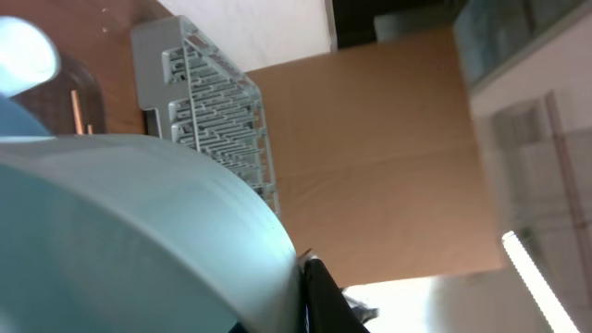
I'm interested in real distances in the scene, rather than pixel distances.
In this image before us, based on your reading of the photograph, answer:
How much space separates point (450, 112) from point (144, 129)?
0.93 metres

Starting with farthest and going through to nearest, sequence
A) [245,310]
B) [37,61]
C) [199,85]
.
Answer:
[199,85] → [37,61] → [245,310]

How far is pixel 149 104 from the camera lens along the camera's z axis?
0.54m

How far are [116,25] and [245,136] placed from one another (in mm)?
389

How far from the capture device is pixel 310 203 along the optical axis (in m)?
1.06

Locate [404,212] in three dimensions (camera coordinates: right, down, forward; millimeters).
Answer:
(365, 154, 1028)

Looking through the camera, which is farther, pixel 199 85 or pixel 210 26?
pixel 210 26

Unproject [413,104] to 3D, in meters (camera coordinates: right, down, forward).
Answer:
(0.396, -0.218, 1.032)

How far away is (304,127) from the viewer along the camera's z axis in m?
1.09

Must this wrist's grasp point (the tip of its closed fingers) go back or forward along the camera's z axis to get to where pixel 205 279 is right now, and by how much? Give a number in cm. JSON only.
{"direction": "back", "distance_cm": 4.0}

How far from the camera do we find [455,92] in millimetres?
1007

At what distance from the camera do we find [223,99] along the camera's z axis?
2.318 ft

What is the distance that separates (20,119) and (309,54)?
922 millimetres

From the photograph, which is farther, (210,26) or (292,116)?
(292,116)

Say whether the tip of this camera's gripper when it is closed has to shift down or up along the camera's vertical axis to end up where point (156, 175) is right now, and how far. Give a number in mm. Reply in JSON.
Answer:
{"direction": "up", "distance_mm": 32}

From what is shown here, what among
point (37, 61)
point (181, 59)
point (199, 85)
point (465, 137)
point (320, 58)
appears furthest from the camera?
point (320, 58)

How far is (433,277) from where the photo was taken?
3.294ft

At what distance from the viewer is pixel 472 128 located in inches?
39.18

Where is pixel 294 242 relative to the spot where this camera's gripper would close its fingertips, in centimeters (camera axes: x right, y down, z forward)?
(-1.1, 23.2, 96.3)

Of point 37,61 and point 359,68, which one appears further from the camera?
point 359,68

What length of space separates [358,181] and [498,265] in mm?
531

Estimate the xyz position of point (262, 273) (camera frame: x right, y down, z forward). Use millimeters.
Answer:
(-8, 24, 69)

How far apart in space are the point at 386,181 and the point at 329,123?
284 millimetres

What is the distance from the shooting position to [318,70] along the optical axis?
3.581ft

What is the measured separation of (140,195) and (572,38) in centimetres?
183.0

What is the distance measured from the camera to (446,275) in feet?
3.29

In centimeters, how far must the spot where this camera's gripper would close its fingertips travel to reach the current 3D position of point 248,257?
3.1
